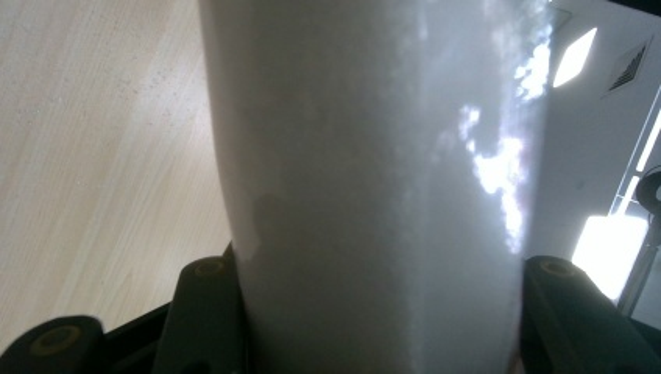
Comparing the spot at (92, 33) with the spot at (557, 279), the object at greater depth is the spot at (92, 33).
From the viewpoint of this photo, the spot at (113, 212) is 23.9 centimeters away.
The depth of the spot at (585, 307) is 6.4 centimeters.
For the spot at (167, 170) versus the spot at (370, 345), the deeper object is the spot at (167, 170).
Along the camera's viewing axis, the spot at (205, 170) is 34.9 centimeters out.
As the crow flies, the spot at (92, 33) to the spot at (167, 170) is 12.9 centimeters.
